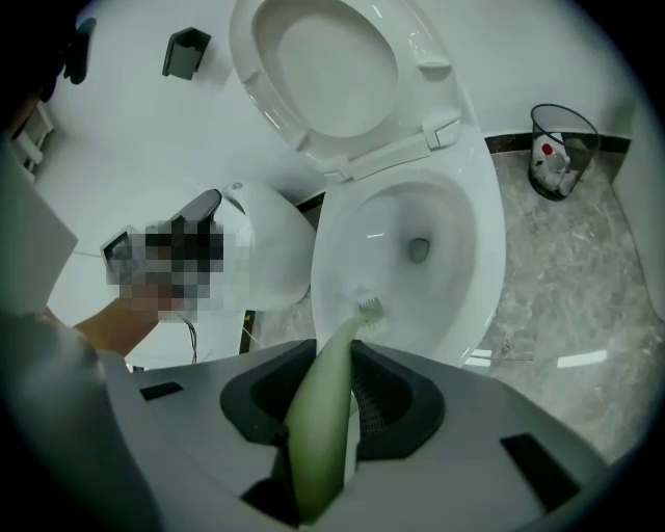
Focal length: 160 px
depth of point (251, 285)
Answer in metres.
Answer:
0.647
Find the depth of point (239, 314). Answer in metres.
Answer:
1.248
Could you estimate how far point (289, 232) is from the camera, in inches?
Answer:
29.3
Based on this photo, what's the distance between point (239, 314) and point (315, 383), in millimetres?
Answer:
1474
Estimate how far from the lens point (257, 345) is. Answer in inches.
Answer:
45.7
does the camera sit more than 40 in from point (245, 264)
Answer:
No
